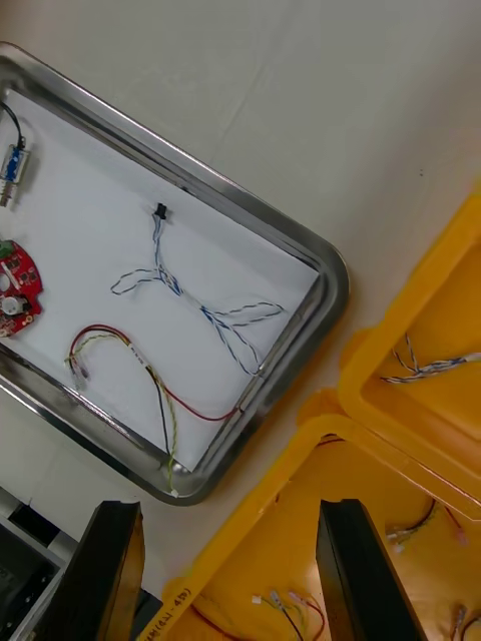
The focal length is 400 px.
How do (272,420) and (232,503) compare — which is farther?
(232,503)

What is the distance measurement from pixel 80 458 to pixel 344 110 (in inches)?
15.17

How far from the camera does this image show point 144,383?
0.355 metres

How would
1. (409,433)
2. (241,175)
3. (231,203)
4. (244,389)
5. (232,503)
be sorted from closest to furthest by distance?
(409,433)
(231,203)
(241,175)
(244,389)
(232,503)

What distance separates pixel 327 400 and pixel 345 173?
171 mm

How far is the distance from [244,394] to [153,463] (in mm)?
108

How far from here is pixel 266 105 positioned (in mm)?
293

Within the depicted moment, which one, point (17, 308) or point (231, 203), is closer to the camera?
point (231, 203)

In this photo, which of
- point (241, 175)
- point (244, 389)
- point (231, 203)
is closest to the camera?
point (231, 203)

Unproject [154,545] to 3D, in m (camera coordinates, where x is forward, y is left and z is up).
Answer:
(0.396, 0.078, -0.227)

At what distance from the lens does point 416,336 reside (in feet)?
0.990

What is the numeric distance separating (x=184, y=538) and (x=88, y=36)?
0.450 meters

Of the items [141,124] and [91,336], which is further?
[91,336]

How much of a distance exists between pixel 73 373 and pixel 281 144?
10.57 inches

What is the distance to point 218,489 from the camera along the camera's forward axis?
1.197 ft

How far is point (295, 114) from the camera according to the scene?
0.291 m

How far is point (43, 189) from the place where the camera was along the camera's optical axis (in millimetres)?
338

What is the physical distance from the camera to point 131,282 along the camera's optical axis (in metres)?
0.339

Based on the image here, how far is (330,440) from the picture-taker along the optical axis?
33.3 cm

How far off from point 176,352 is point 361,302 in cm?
15.8

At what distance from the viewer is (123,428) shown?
14.43 inches

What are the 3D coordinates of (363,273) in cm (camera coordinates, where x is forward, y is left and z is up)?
(30.4, -10.1, 3.6)

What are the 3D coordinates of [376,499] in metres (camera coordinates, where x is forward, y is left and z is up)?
(0.335, -0.123, -0.153)
